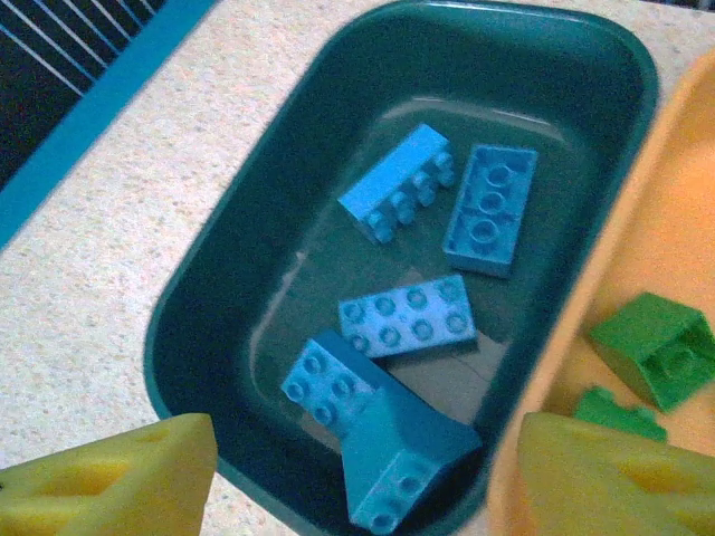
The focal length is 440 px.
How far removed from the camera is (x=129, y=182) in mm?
344

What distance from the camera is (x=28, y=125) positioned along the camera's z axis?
1.326 ft

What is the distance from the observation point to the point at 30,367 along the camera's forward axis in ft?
0.995

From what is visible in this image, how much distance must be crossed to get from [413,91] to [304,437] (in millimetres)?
211

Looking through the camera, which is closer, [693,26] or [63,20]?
[693,26]

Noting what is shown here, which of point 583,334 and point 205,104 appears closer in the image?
point 583,334

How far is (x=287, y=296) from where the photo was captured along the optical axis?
0.257m

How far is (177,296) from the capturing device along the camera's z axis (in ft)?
0.678

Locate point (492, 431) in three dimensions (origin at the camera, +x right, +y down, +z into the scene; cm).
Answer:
(5.8, 6.9, 18.9)

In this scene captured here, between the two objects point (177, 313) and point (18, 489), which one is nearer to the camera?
point (18, 489)

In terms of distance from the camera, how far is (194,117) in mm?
349

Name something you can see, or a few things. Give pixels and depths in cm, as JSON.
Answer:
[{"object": "orange-yellow tub", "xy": [659, 201], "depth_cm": 20.6}, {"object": "light blue brick", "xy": [408, 463], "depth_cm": 14.2}, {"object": "dark teal tub", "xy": [240, 239], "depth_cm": 22.9}]

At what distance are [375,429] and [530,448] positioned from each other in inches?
3.29

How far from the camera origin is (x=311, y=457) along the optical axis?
0.213m

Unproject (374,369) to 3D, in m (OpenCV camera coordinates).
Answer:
(0.007, 0.043, 0.197)

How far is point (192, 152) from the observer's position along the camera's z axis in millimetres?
335

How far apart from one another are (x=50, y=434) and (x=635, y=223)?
358mm

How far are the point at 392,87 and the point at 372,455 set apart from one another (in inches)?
8.27
